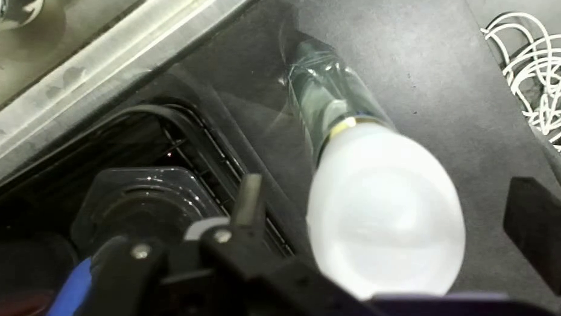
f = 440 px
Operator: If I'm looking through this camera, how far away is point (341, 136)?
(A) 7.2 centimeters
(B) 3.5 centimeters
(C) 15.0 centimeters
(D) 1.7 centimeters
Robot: C
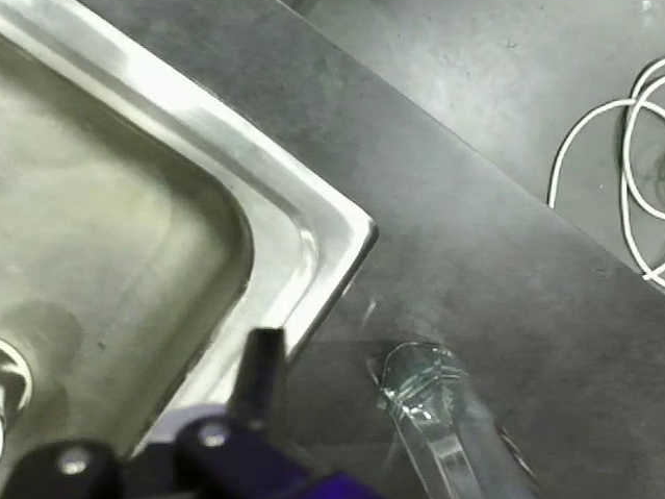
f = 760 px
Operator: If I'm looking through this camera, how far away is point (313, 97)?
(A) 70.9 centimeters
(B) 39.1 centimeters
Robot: B
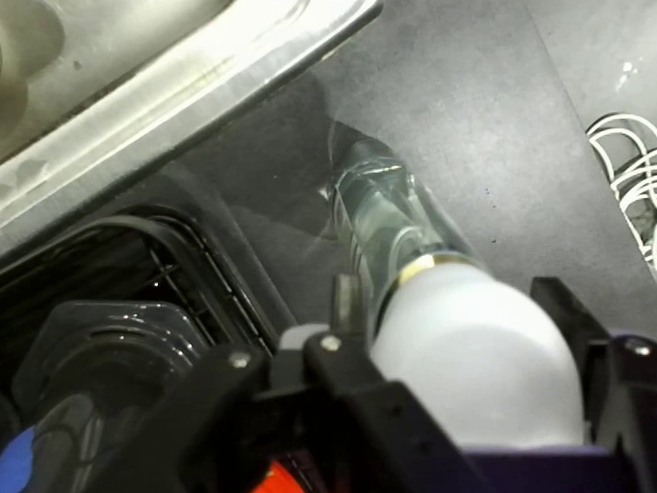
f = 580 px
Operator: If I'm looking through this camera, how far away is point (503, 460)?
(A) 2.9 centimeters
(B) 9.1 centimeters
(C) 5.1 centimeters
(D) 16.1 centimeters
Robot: B
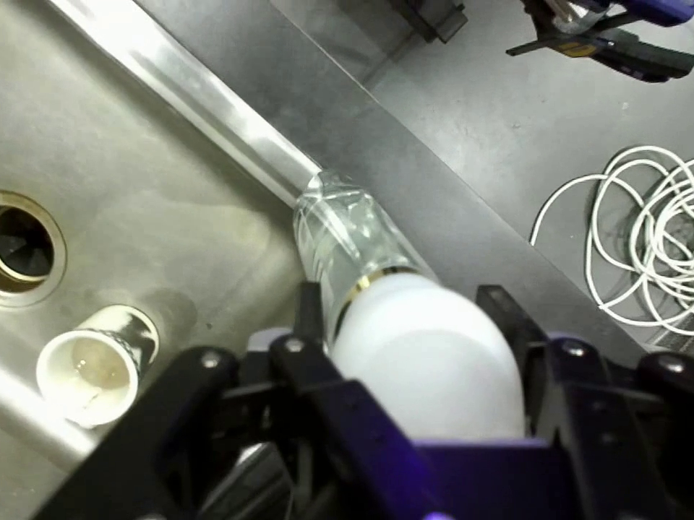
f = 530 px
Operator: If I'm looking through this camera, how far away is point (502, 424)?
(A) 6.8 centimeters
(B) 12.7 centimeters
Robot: B
